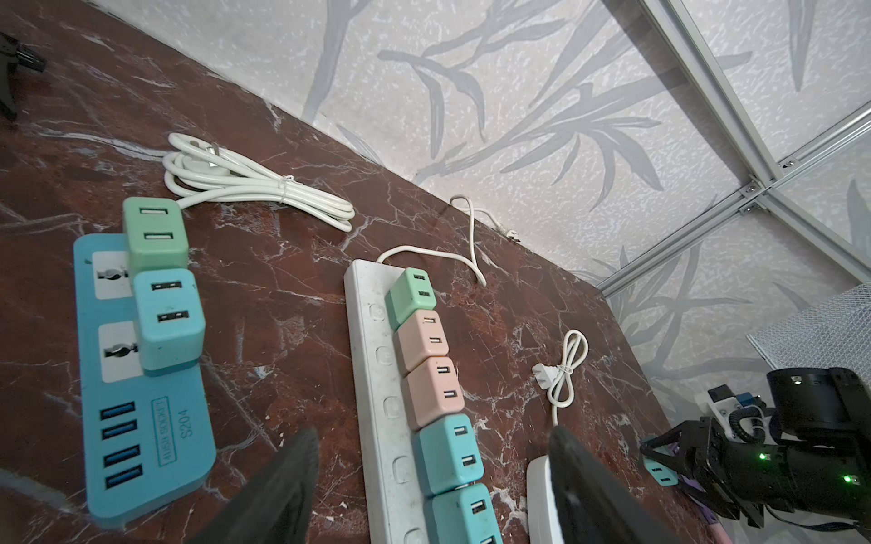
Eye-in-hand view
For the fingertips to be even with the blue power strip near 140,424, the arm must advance 2.0in.
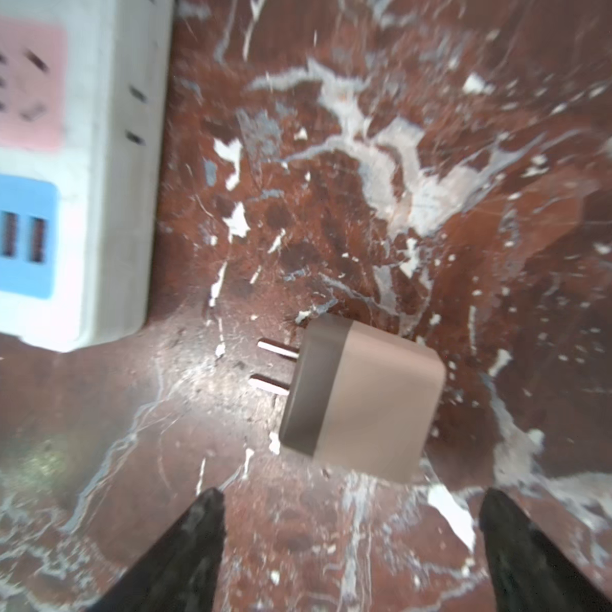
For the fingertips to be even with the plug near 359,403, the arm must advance 0.8in.
